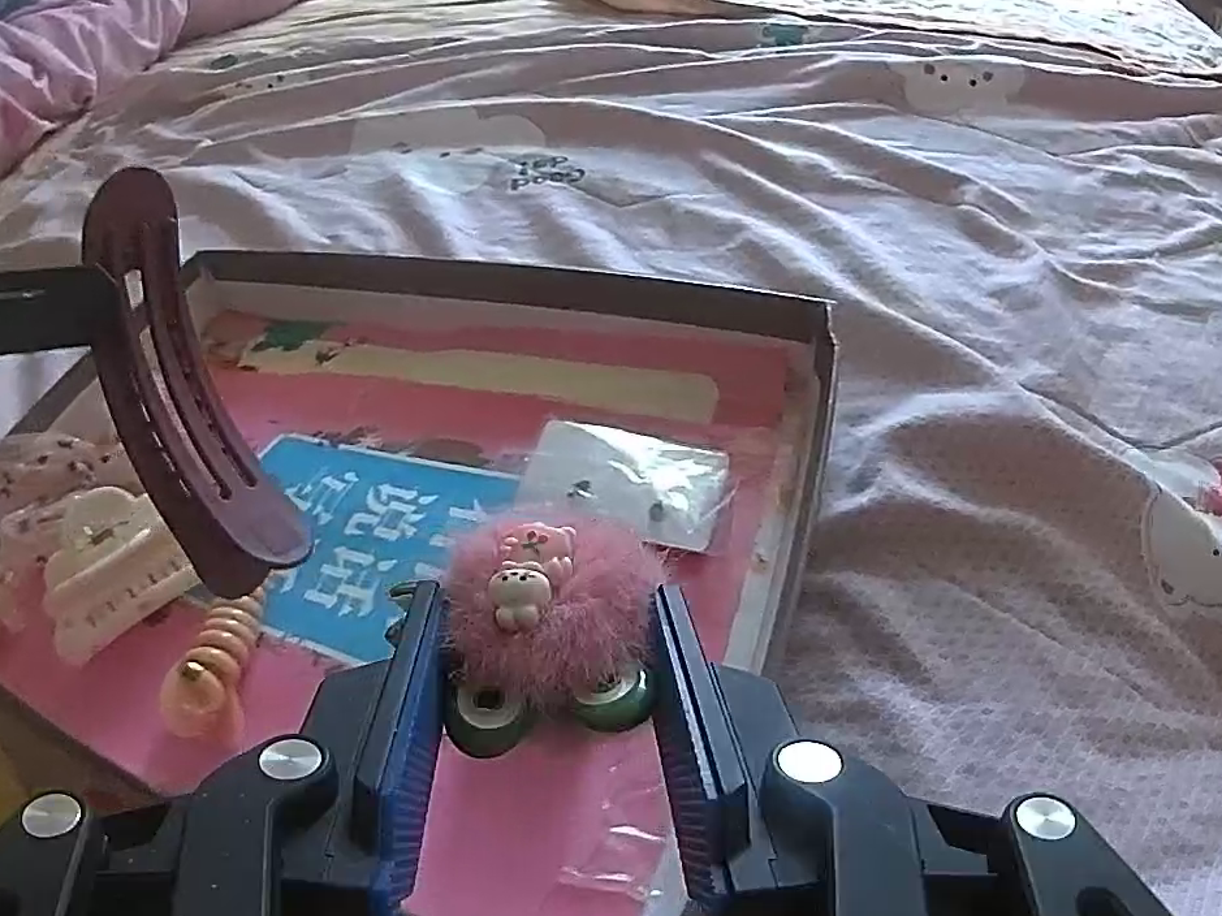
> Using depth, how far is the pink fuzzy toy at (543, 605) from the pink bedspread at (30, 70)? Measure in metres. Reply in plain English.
Straight-line distance, the pink fuzzy toy at (543, 605) to the pink bedspread at (30, 70): 0.982 metres.
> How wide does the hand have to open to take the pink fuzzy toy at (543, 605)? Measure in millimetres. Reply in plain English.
For the pink fuzzy toy at (543, 605), the width is 29 millimetres.
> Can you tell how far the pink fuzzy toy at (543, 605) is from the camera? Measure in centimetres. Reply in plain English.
In this image, the depth of the pink fuzzy toy at (543, 605) is roughly 11.0 centimetres.
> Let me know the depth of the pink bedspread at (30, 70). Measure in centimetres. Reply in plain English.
The estimated depth of the pink bedspread at (30, 70) from the camera is 74.3 centimetres.
